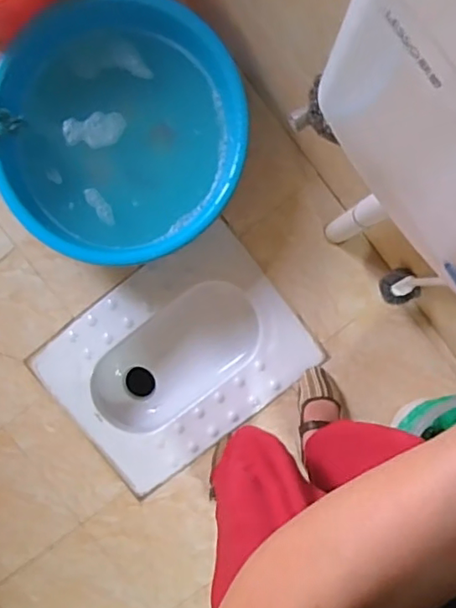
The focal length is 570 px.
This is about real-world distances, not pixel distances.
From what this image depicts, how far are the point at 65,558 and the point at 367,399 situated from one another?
0.779 m

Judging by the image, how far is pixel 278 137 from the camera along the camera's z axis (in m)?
1.253

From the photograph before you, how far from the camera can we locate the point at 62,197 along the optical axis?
3.856 ft

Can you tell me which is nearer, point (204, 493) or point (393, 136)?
point (393, 136)

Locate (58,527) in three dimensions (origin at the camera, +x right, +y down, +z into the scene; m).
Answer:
(-0.406, 0.537, 1.279)

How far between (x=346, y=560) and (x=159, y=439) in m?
1.074

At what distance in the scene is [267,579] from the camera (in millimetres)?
279

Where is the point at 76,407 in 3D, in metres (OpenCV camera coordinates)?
(-0.353, 0.244, 1.276)

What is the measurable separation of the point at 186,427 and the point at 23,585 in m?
0.552

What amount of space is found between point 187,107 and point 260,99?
0.516 ft

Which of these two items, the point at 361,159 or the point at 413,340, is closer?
the point at 361,159

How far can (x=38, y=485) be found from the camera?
1.271m

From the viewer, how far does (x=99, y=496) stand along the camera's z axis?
1.276 metres

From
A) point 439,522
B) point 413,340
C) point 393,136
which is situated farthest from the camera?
point 413,340

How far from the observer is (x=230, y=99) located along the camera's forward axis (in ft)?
3.714

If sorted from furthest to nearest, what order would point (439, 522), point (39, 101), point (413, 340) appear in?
point (413, 340), point (39, 101), point (439, 522)

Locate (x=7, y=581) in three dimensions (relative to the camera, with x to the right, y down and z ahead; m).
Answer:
(-0.537, 0.677, 1.279)

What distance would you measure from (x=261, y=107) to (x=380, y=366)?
1.989 ft

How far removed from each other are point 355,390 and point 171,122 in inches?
27.30

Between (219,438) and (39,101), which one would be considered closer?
(39,101)

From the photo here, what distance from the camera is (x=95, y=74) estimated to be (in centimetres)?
114.9

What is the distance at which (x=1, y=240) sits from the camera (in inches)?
51.22

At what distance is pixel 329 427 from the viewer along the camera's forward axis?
46.72 inches
